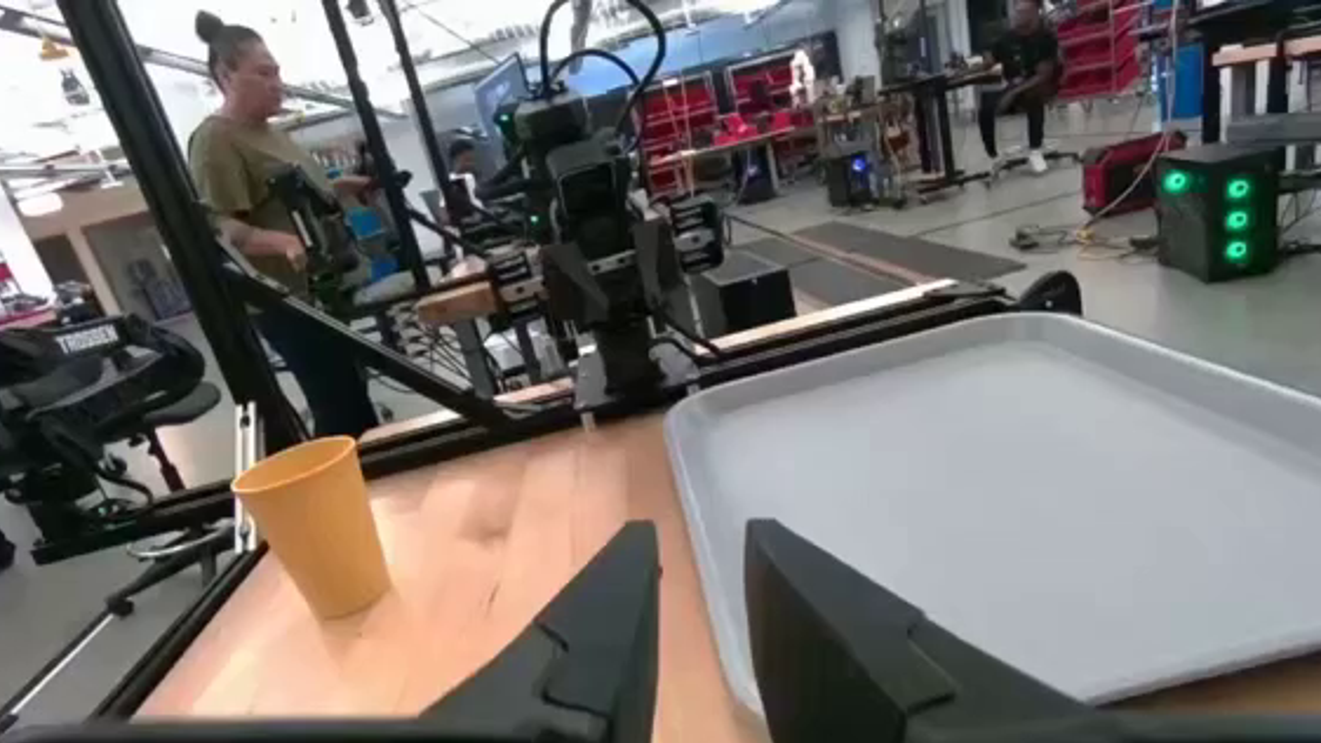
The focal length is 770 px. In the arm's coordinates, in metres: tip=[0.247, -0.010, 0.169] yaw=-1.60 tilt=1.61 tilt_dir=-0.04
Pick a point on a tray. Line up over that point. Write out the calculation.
Tray: at (1122, 506)
Spot straight below the gripper: below the image
Offset right in the image ≈ 0.209 m
Offset up in the image ≈ 0.276 m
Image right, in the arm's axes = (cos(yaw), sin(yaw)) = (cos(-1.60), sin(-1.60)) = (-0.029, -1.000)
Image up, in the arm's axes = (-sin(yaw), cos(yaw)) = (1.000, -0.029)
Move = offset right × image right + offset up × image up = 0.209 × (-0.029, -1.000) + 0.276 × (1.000, -0.029) = (0.270, -0.217) m
Target = tip + move = (0.247, -0.010) + (0.270, -0.217) = (0.517, -0.227) m
Distance to move = √(0.270² + (-0.217)²) = 0.346 m
Lined up before moving (within 0.02 m)? 0.346 ≥ 0.02, so no
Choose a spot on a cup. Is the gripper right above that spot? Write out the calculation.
Cup: at (302, 490)
Spot straight below the gripper: below the image
Offset right in the image ≈ -0.251 m
Offset up in the image ≈ 0.339 m
Image right, in the arm's axes = (cos(yaw), sin(yaw)) = (cos(-1.60), sin(-1.60)) = (-0.029, -1.000)
Image up, in the arm's axes = (-sin(yaw), cos(yaw)) = (1.000, -0.029)
Move = offset right × image right + offset up × image up = -0.251 × (-0.029, -1.000) + 0.339 × (1.000, -0.029) = (0.346, 0.241) m
Target = tip + move = (0.247, -0.010) + (0.346, 0.241) = (0.593, 0.231) m
Distance to move = √(0.346² + 0.241²) = 0.422 m
Lined up (within 0.02 m)? 0.422 ≥ 0.02, so no
